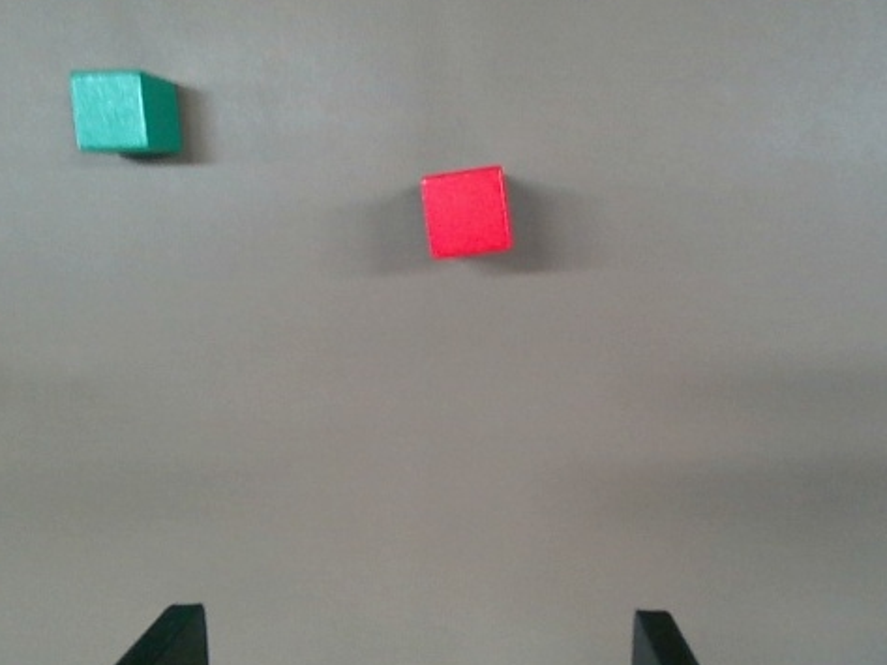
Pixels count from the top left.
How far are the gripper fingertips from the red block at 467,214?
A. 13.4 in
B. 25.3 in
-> A. 13.4 in
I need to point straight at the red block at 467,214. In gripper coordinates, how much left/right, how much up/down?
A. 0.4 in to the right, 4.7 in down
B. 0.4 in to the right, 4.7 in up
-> B. 0.4 in to the right, 4.7 in up
